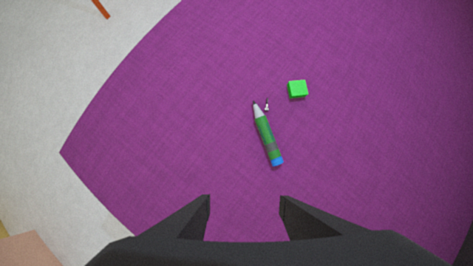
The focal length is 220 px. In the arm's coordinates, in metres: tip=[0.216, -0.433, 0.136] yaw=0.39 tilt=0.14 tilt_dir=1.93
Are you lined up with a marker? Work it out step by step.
Marker: at (267, 137)
Where the gripper would land: (238, 183)
Offset right in the picture ≈ 0.041 m
Offset up in the picture ≈ 0.070 m
Picture right, in the arm's axes = (cos(yaw), sin(yaw)) = (cos(0.39), sin(0.39)) = (0.925, 0.380)
Picture up, in the arm's axes = (-sin(yaw), cos(yaw)) = (-0.380, 0.925)
Move = offset right × picture right + offset up × picture up = 0.041 × (0.925, 0.380) + 0.070 × (-0.380, 0.925) = (0.011, 0.080) m
Target = tip + move = (0.216, -0.433) + (0.011, 0.080) = (0.227, -0.353) m
Distance to move = √(0.011² + 0.080²) = 0.081 m
Lined up (within 0.02 m)? 0.081 ≥ 0.02, so no
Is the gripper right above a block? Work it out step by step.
Block: at (297, 89)
Where the gripper would land: (238, 183)
Offset right in the picture ≈ 0.090 m
Offset up in the picture ≈ 0.147 m
Picture right, in the arm's axes = (cos(yaw), sin(yaw)) = (cos(0.39), sin(0.39)) = (0.925, 0.380)
Picture up, in the arm's axes = (-sin(yaw), cos(yaw)) = (-0.380, 0.925)
Move = offset right × picture right + offset up × picture up = 0.090 × (0.925, 0.380) + 0.147 × (-0.380, 0.925) = (0.027, 0.170) m
Target = tip + move = (0.216, -0.433) + (0.027, 0.170) = (0.243, -0.263) m
Distance to move = √(0.027² + 0.170²) = 0.172 m
Lined up (within 0.02 m)? 0.172 ≥ 0.02, so no
